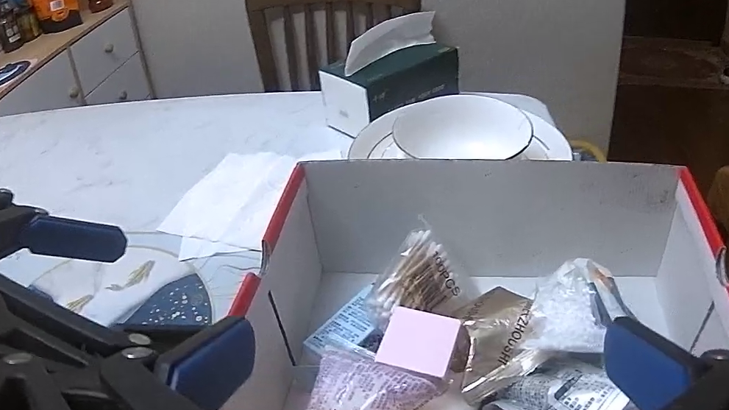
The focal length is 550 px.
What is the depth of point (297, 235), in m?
0.37
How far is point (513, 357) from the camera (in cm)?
31.3
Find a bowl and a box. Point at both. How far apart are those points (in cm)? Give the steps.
Bowl: at (445, 127), depth ≈ 48.0 cm
Box: at (413, 74), depth ≈ 59.8 cm
Offset in the image plane ≈ 8.1 cm
Depth offset = 59.8 - 48.0 = 11.8 cm
Straight-line distance = √(offset in the image plane² + depth offset²) = √(8.1² + 11.8²) = 14.3 cm
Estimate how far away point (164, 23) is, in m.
1.30
